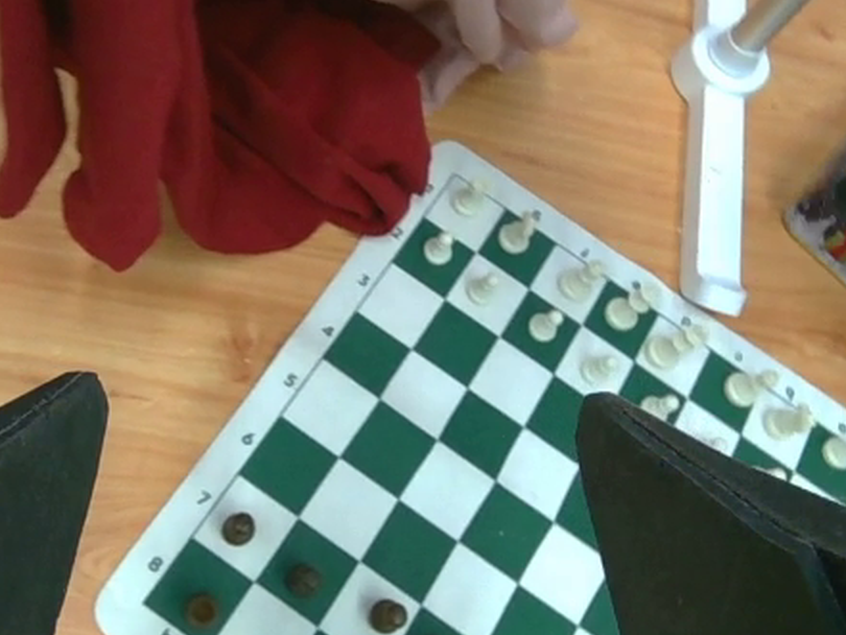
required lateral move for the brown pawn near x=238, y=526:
left
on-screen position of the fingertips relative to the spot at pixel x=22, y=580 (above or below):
above
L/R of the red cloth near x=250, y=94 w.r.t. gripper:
left
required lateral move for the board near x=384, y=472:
right
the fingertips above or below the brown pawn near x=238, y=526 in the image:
above
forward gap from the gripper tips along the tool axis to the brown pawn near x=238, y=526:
83 mm
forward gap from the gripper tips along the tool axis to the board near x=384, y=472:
125 mm
